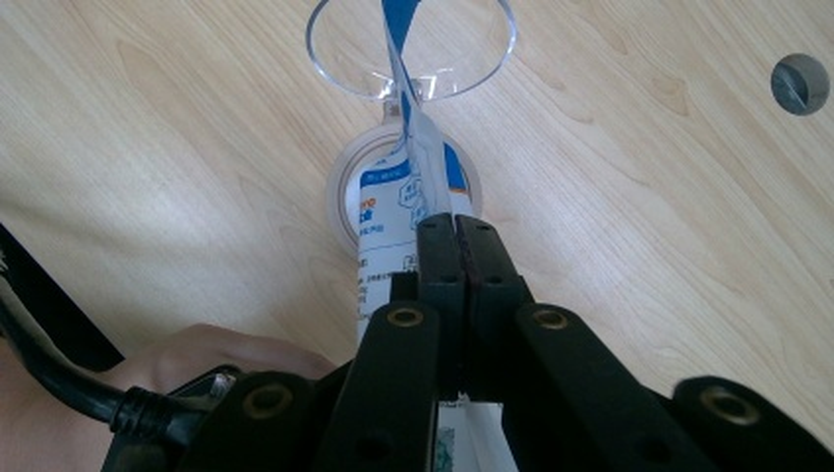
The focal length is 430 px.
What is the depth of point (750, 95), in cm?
33.2
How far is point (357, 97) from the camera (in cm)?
30.8
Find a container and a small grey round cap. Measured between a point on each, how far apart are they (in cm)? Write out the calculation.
Container: at (345, 193), depth ≈ 30.5 cm
Small grey round cap: at (799, 83), depth ≈ 33.5 cm
Offset in the image plane ≈ 36.4 cm
Depth offset = 33.5 - 30.5 = 3.0 cm
Total distance = sqrt(offset in the image plane^2 + depth offset^2) = sqrt(36.4^2 + 3.0^2) = 36.5 cm
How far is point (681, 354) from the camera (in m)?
0.320
